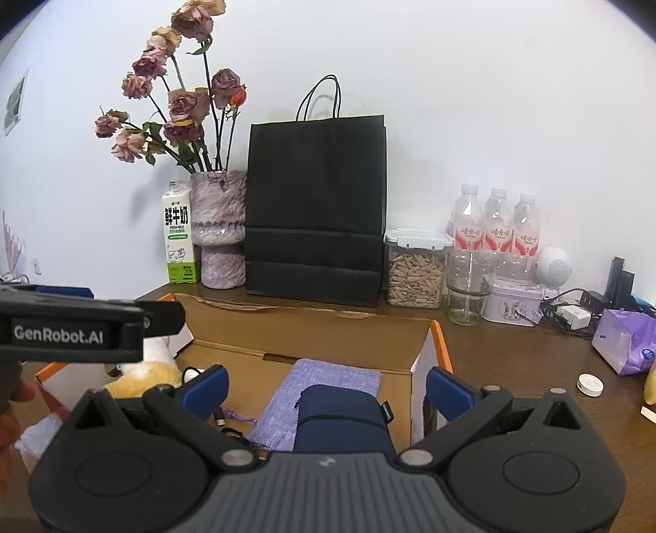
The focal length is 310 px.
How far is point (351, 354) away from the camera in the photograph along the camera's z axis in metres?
0.339

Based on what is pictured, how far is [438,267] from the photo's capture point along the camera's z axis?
19.42 inches

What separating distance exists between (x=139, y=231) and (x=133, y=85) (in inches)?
17.87

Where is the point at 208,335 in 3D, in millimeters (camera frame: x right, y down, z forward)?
(-159, 52, 379)

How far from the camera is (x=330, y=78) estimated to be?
1.619 ft

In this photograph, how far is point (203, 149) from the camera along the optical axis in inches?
19.26

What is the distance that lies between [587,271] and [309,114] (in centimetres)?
70.4

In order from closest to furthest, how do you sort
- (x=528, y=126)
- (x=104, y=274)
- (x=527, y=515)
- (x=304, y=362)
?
1. (x=527, y=515)
2. (x=304, y=362)
3. (x=528, y=126)
4. (x=104, y=274)

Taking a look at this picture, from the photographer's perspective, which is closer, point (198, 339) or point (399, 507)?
point (399, 507)

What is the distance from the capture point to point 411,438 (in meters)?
0.241

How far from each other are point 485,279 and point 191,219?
0.575m

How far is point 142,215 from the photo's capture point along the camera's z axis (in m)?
0.740

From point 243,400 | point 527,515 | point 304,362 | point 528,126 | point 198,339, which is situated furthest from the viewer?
point 528,126

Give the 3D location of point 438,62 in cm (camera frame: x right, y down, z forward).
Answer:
(22.1, -46.9, 45.3)

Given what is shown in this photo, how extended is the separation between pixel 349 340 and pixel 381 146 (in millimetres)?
313

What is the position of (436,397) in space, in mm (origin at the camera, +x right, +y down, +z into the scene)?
(46, 43, 120)

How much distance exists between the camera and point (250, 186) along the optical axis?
20.72 inches

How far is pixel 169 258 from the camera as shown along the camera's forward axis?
2.057ft

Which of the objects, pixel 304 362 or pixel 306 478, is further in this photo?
pixel 304 362

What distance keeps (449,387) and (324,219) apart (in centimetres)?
43.9

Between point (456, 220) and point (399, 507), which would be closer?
point (399, 507)

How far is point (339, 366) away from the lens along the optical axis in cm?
33.8

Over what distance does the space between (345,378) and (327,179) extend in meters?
0.332
